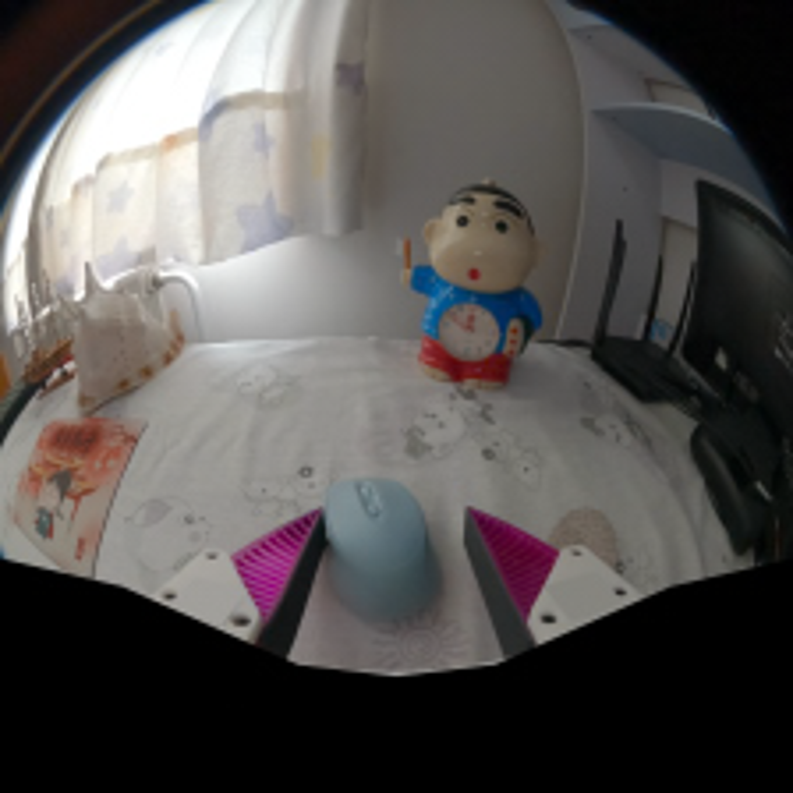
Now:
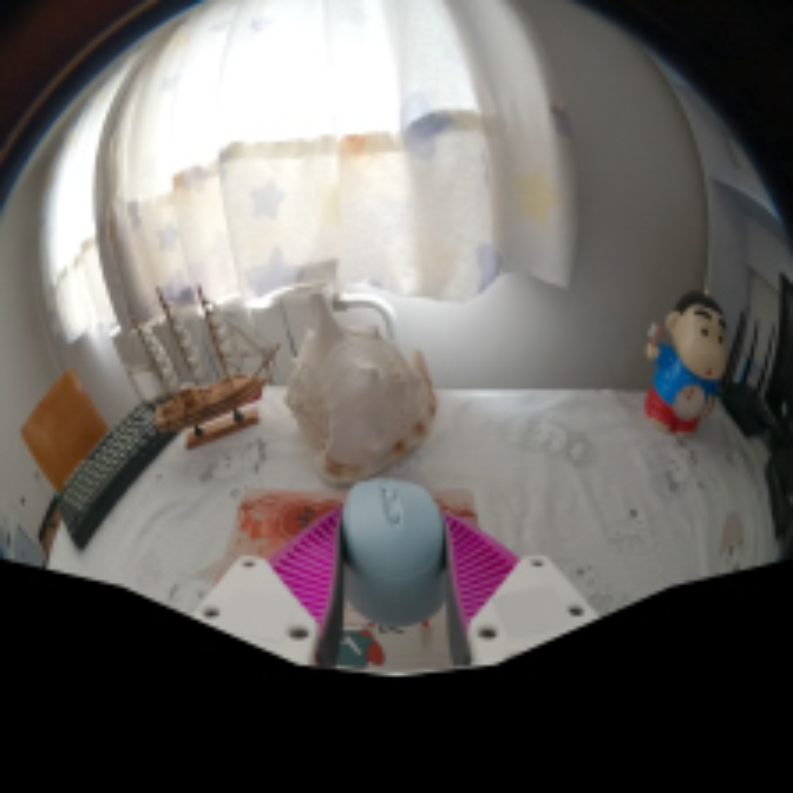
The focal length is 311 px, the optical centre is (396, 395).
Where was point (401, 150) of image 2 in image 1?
[198, 139]
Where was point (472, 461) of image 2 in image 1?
[166, 399]
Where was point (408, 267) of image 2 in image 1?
[195, 238]
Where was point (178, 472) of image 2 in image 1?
[29, 414]
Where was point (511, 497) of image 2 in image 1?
[172, 430]
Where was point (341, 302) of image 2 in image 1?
[158, 279]
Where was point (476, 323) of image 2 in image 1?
[272, 290]
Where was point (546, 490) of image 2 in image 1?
[208, 427]
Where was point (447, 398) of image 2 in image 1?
[193, 349]
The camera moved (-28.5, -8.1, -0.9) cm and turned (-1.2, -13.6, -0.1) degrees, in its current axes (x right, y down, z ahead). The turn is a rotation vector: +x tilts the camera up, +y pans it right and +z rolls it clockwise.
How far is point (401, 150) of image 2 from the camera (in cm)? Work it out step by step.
In image 1: (198, 139)
Lens distortion: too large to triangulate
Depth by eye: about 37.5 cm
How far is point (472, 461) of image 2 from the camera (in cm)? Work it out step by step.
In image 1: (166, 399)
Lens distortion: too large to triangulate
Depth by eye: about 35.3 cm
